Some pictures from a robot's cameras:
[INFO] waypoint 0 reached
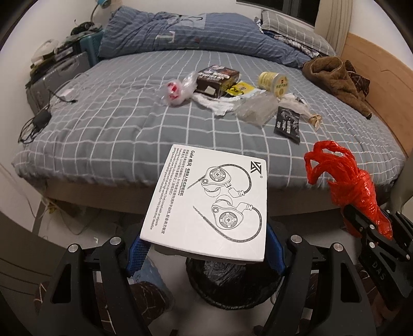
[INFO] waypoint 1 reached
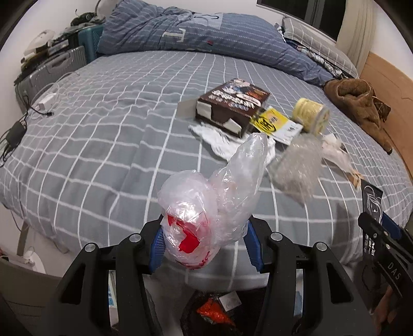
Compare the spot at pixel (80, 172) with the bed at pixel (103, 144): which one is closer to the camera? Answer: The spot at pixel (80, 172).
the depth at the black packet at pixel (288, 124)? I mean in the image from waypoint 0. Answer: 30.7 cm.
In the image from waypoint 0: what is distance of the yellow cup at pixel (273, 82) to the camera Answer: 35.9 cm.
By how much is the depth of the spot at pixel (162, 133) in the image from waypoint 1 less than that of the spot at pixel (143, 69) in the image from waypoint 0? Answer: 30.2 cm.
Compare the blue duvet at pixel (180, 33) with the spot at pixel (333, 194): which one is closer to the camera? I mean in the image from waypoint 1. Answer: The spot at pixel (333, 194).
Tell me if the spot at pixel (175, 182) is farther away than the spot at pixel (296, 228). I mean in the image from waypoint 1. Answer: No.
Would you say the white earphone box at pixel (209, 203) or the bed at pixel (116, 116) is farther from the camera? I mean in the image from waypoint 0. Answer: The bed.
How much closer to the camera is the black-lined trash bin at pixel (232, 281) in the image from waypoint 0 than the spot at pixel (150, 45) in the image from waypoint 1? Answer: 15.6 cm.
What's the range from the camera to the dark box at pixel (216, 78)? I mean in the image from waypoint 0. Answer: 34.2 cm.
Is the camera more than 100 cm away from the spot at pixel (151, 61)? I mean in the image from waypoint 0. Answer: No.
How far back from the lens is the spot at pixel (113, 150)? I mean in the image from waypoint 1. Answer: 20.1 cm.
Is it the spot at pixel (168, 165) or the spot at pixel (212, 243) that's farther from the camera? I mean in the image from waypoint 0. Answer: The spot at pixel (168, 165).
